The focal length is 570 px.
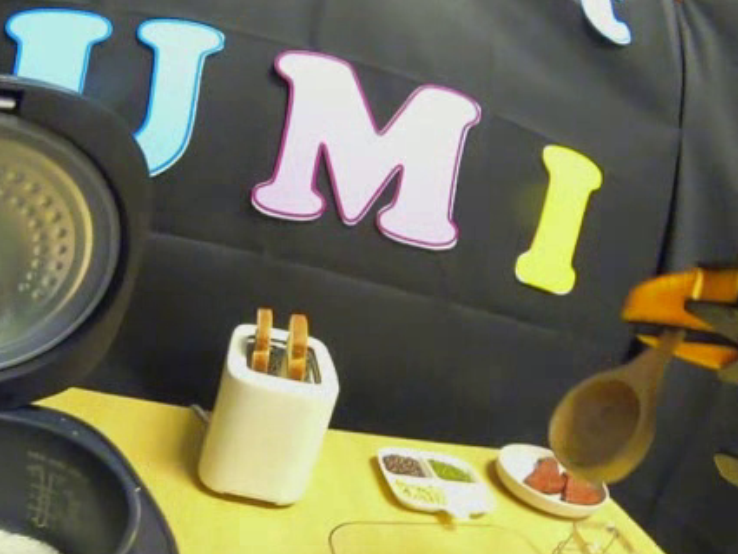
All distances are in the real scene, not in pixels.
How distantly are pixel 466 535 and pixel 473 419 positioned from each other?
366 millimetres

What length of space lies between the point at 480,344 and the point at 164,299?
536 mm

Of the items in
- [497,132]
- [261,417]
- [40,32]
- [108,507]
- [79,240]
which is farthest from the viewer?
[497,132]

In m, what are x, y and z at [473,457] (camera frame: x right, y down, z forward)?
(0.189, 0.314, 0.861)

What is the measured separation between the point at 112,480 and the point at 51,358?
11.4 centimetres

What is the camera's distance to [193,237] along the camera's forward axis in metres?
0.77

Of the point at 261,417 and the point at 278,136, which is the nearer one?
the point at 261,417

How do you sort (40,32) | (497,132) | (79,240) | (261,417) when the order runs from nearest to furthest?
(79,240) → (261,417) → (40,32) → (497,132)

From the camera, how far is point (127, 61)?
717mm

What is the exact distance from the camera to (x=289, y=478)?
0.56 m

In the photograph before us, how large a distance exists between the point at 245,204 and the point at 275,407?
1.247ft

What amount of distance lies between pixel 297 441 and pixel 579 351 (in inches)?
27.22

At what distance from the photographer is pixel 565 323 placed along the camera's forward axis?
1.01 metres

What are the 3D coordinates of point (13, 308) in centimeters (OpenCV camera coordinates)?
(-23.7, 2.0, 31.6)

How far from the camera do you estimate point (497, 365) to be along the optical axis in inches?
38.22

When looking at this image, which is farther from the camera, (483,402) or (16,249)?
(483,402)

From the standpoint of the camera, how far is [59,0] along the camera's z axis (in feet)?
2.20

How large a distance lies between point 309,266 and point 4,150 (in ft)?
1.95

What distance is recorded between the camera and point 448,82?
2.922 feet

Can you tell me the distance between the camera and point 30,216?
29.3 centimetres

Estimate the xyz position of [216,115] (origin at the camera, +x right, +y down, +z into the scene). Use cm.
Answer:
(-20.5, -27.3, 77.0)

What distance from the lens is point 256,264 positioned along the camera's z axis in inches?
31.82

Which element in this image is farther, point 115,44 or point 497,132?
point 497,132
